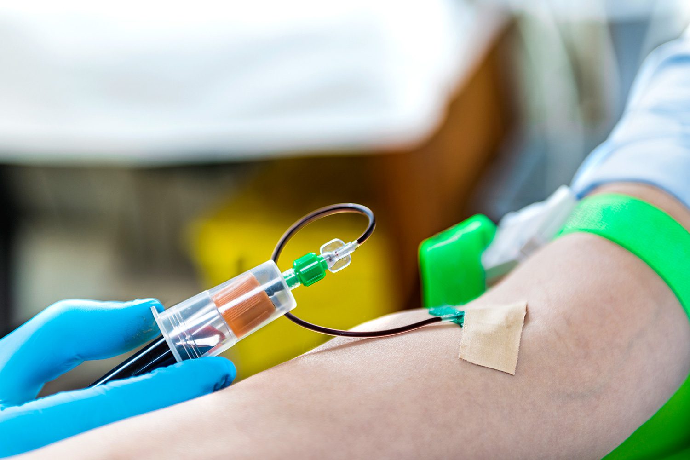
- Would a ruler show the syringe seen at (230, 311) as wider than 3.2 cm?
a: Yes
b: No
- b
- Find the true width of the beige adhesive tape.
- 2.7 cm
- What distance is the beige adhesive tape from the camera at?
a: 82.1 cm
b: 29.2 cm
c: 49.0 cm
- b
